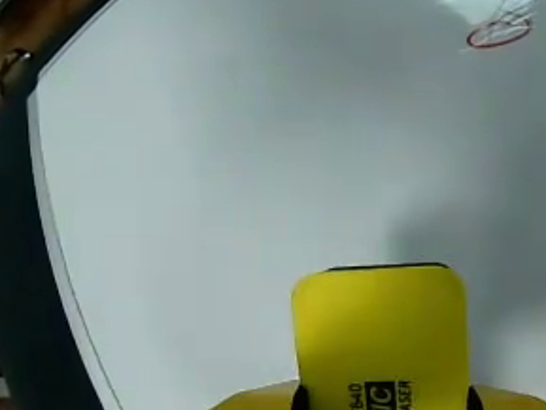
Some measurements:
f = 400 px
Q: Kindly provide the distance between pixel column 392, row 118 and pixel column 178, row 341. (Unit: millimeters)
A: 179
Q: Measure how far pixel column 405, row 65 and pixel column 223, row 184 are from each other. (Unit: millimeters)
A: 129
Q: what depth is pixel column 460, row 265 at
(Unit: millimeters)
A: 175
